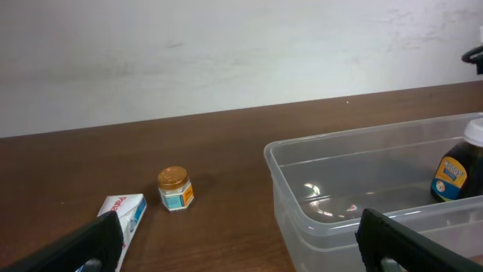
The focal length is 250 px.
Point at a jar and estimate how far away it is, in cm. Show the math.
Pixel: (175, 189)
Edge pixels: (169, 167), (181, 209)
Span in pixels = sqrt((181 - 169)^2 + (209 - 167)^2) = 44 px
Physical span ≈ 6.0 cm
Depth = focal length * physical span / span in pixels = 250 * 6.0 / 44 = 34.1 cm
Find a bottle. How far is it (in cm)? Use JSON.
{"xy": [459, 170], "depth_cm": 28.5}
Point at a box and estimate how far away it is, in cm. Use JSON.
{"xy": [127, 213], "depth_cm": 28.8}
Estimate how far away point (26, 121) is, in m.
0.56
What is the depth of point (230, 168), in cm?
41.7
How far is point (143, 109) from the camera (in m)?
0.60
